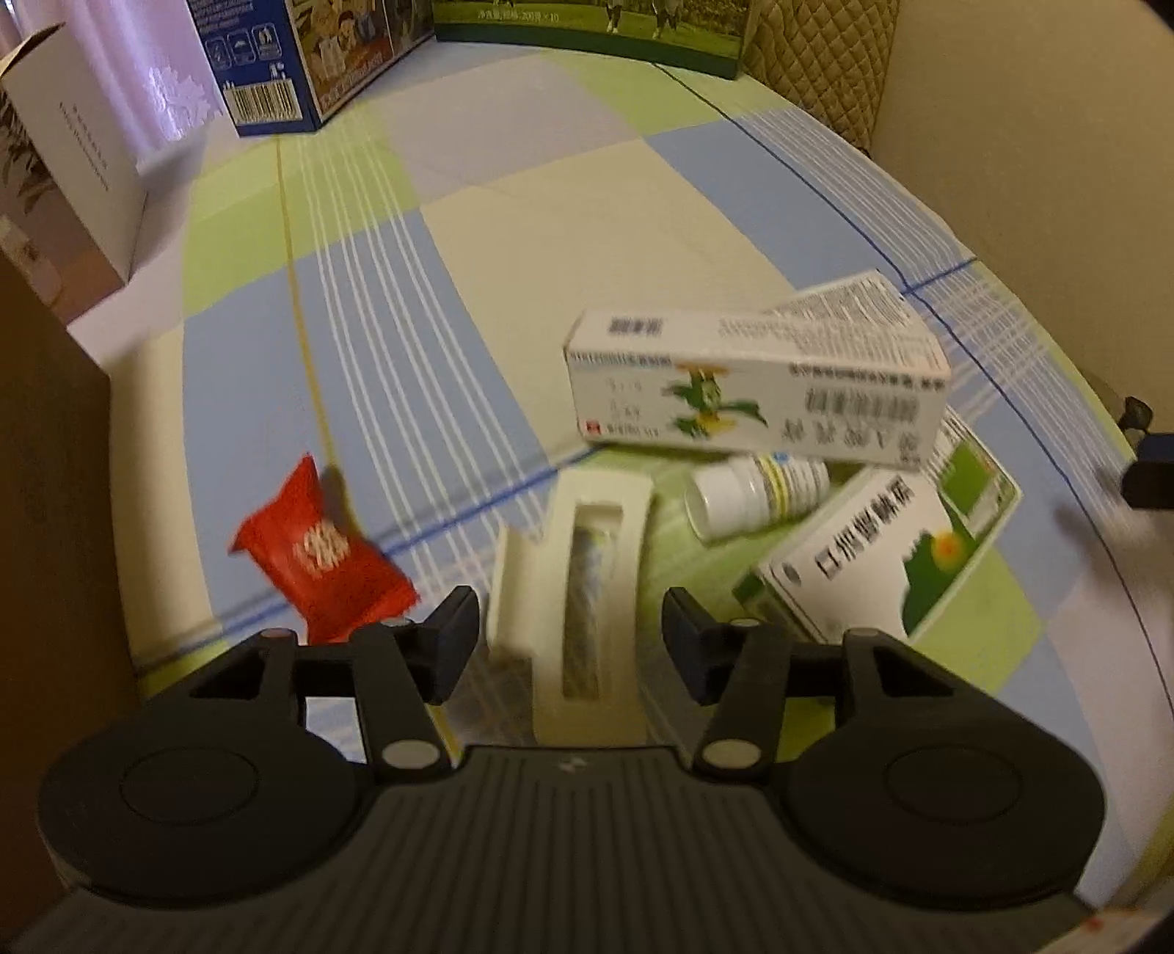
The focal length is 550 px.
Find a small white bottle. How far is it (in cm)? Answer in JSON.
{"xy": [739, 494], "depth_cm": 16.8}
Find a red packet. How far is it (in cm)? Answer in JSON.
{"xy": [332, 574], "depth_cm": 16.2}
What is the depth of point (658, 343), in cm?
16.4
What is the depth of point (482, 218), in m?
0.258
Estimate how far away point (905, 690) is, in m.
0.071
